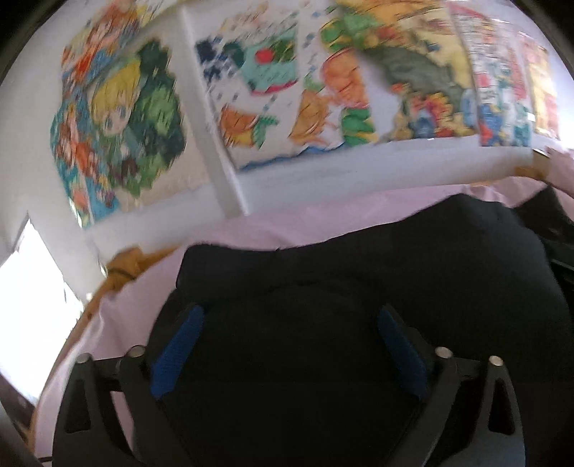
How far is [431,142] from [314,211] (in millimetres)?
285

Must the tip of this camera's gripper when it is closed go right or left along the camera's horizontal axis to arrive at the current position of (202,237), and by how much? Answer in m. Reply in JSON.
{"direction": "left", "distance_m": 0.127}

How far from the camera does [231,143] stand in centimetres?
33.7

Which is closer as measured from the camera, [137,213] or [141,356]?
[141,356]

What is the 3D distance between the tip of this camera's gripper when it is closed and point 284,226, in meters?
0.17

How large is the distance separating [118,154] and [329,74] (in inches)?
17.43

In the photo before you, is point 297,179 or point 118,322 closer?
point 118,322

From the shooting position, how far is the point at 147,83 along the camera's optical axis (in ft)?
0.88

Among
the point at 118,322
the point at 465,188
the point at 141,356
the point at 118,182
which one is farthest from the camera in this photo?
the point at 118,182

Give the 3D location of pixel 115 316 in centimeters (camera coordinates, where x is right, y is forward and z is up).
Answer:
(-22.4, 20.9, -9.6)

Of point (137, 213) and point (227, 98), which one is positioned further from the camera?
point (137, 213)

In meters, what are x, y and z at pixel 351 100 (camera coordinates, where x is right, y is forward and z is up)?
(0.108, 0.301, 0.238)

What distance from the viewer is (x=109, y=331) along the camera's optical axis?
7.43 inches

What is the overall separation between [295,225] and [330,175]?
14.4 centimetres

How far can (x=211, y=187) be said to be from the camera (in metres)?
0.39

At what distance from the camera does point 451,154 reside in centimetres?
33.6

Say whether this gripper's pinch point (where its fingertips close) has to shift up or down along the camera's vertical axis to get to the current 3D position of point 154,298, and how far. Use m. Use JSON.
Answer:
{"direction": "down", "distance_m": 0.031}

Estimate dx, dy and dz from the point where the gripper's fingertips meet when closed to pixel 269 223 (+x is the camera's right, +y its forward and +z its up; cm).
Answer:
(-2.5, 17.8, 6.2)

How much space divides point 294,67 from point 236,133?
0.492 feet

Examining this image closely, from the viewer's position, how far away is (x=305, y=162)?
36.4 cm

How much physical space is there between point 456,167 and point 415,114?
15.3cm

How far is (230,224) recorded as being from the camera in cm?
32.9

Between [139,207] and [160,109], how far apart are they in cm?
22.0

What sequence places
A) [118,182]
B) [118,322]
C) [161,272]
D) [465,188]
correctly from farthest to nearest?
1. [118,182]
2. [465,188]
3. [161,272]
4. [118,322]

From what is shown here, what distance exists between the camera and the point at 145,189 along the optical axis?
38.5cm

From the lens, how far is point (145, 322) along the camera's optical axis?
19.4cm

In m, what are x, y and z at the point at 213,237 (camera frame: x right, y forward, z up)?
(-0.105, 0.302, 0.007)
